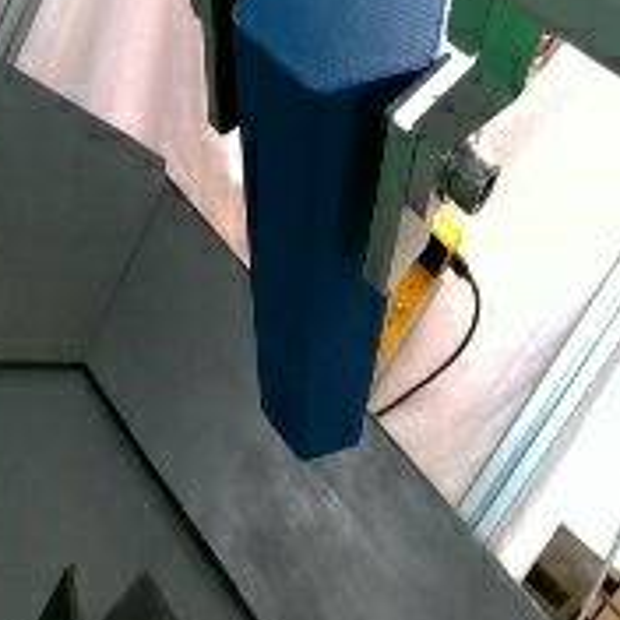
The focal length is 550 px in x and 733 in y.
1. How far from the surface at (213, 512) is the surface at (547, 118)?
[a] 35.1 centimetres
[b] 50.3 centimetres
b
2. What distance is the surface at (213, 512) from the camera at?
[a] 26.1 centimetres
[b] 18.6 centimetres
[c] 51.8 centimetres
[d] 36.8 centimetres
c
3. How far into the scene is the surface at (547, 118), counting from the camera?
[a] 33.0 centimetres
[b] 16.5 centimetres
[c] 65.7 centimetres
c
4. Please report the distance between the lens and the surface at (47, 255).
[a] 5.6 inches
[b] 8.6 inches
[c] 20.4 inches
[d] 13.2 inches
c
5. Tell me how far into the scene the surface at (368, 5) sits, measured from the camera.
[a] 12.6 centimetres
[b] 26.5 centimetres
a
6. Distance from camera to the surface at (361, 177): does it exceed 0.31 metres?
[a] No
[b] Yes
a
